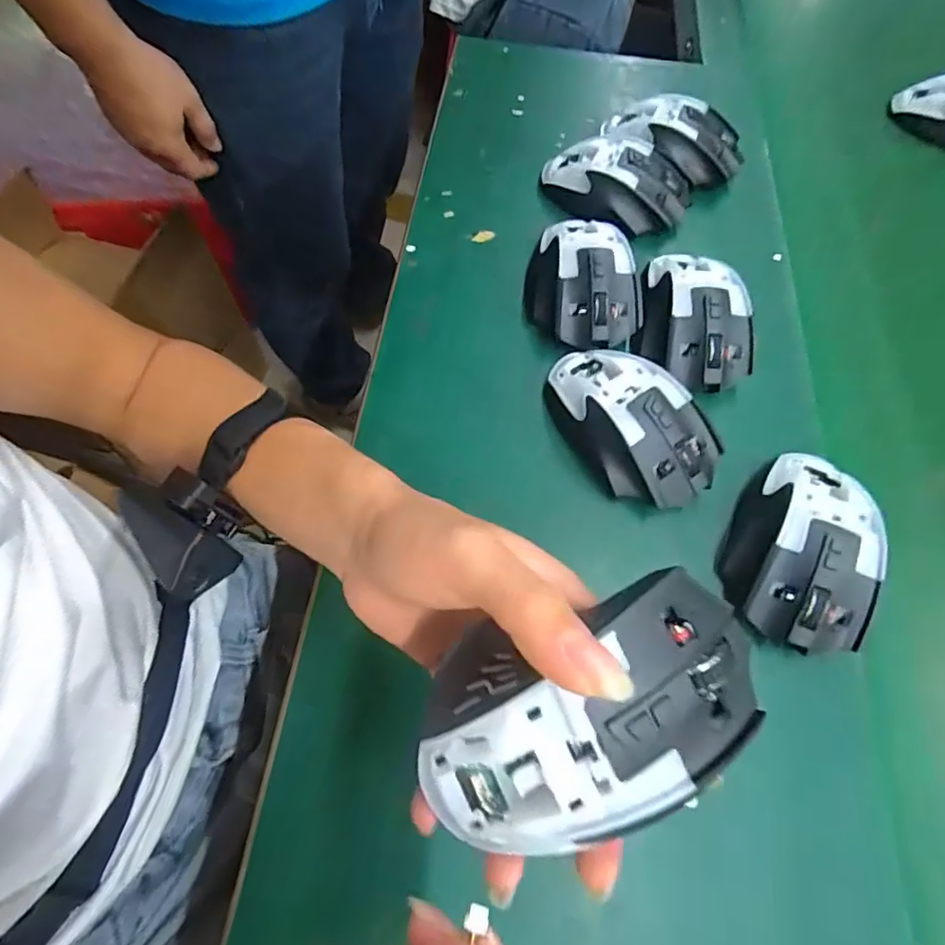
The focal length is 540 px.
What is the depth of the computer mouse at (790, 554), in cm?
30.0
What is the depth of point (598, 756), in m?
0.158
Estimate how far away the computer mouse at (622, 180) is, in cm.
43.1
